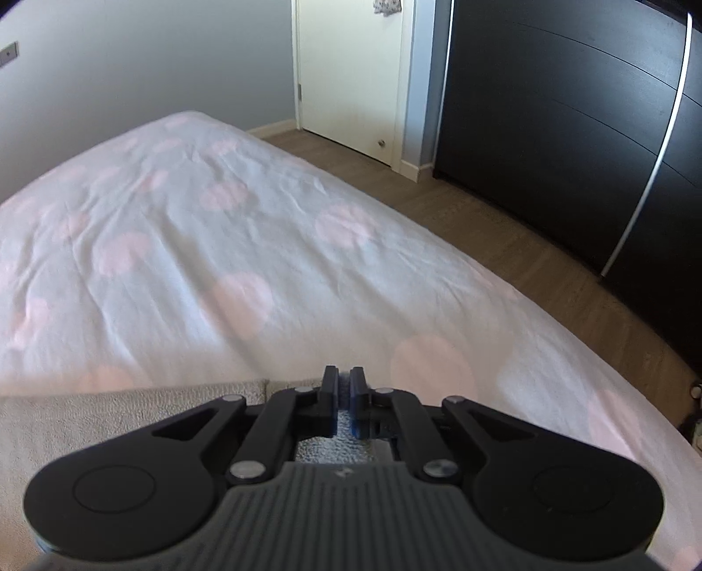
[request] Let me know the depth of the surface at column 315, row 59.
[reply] 142.2 cm.
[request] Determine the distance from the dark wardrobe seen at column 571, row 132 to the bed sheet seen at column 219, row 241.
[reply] 113.6 cm.
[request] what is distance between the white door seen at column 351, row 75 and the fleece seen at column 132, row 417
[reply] 162.7 cm.
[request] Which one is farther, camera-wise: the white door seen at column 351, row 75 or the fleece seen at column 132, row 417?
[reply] The white door.
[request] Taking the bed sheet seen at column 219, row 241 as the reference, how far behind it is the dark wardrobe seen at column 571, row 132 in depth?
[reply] 48.7 cm.
